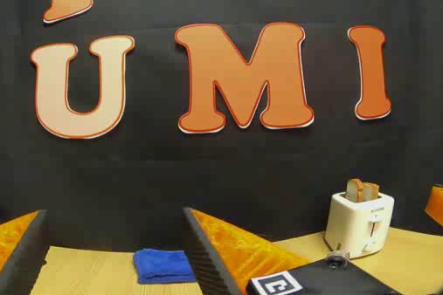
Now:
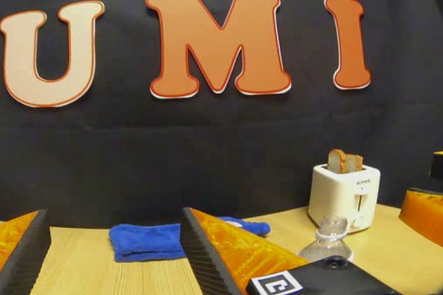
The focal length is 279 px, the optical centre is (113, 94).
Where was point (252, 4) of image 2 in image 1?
[277, 39]
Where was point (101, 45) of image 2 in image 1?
[131, 80]
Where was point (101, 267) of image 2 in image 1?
[125, 288]
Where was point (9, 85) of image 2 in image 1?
[40, 116]
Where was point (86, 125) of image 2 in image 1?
[115, 157]
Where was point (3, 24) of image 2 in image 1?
[35, 55]
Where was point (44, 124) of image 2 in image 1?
[75, 155]
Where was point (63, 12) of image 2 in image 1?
[94, 46]
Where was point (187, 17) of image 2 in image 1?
[215, 53]
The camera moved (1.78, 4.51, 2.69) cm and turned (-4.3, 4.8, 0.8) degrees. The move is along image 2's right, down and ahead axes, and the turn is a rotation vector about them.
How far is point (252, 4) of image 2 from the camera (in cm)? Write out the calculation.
Same point in image 1: (277, 39)
Lens distortion: too large to triangulate
Estimated depth ≈ 65.1 cm
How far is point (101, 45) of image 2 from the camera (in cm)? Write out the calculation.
Same point in image 1: (131, 80)
Lens distortion: too large to triangulate
Estimated depth ≈ 73.3 cm
